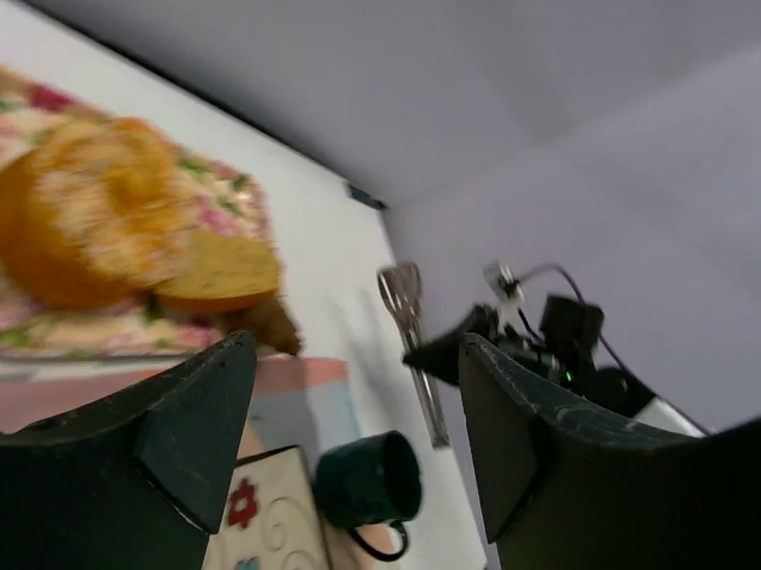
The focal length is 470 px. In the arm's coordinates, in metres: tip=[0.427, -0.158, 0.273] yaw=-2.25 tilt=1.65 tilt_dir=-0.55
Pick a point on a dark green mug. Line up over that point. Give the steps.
Dark green mug: pixel (369, 481)
Spot straight below the gripper: left of the image
Gap right in the image ≈ 0.272 m
Gap up in the image ≈ 0.110 m
Image right, in the arm's axes = (cos(yaw), sin(yaw)) = (cos(-2.25), sin(-2.25)) = (-0.628, -0.778)
Image up, in the arm's axes = (-sin(yaw), cos(yaw)) = (0.778, -0.628)
Move = gap right * image right + gap up * image up = 0.272 * (-0.628, -0.778) + 0.110 * (0.778, -0.628) = (-0.085, -0.281) m
New position = tip + move = (0.427, -0.158) + (-0.085, -0.281) = (0.342, -0.439) m
Distance to move = sqrt((-0.085)^2 + (-0.281)^2) = 0.294 m
Lined up before moving (within 0.02 m)? 0.294 >= 0.02, so no
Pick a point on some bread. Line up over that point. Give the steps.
Bread: pixel (220, 271)
Spot straight below the gripper: left of the image
Gap right in the image ≈ 0.048 m
Gap up in the image ≈ 0.205 m
Image right, in the arm's axes = (cos(yaw), sin(yaw)) = (cos(-2.25), sin(-2.25)) = (-0.628, -0.778)
Image up, in the arm's axes = (-sin(yaw), cos(yaw)) = (0.778, -0.628)
Move = gap right * image right + gap up * image up = 0.048 * (-0.628, -0.778) + 0.205 * (0.778, -0.628) = (0.129, -0.166) m
New position = tip + move = (0.427, -0.158) + (0.129, -0.166) = (0.556, -0.324) m
Distance to move = sqrt(0.129^2 + (-0.166)^2) = 0.210 m
Lined up before moving (within 0.02 m)? 0.210 >= 0.02, so no
